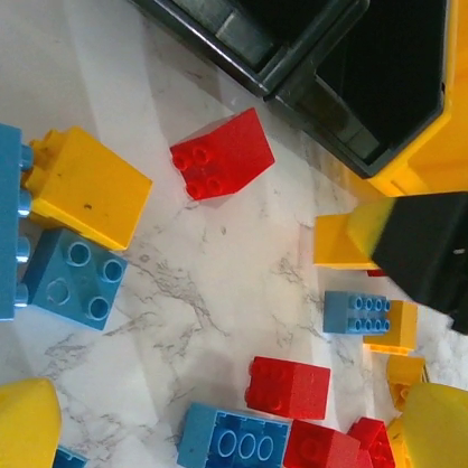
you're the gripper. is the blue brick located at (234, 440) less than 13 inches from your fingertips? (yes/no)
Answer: Yes
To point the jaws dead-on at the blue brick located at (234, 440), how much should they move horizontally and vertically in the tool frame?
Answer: Right by 0.1 inches, then down by 4.6 inches
